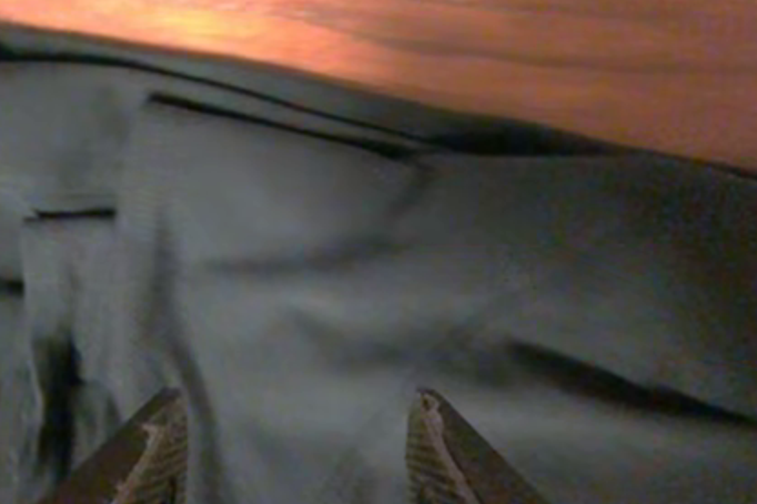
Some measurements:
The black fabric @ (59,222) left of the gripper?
Yes
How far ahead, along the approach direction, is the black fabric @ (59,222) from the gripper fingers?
10.8 centimeters
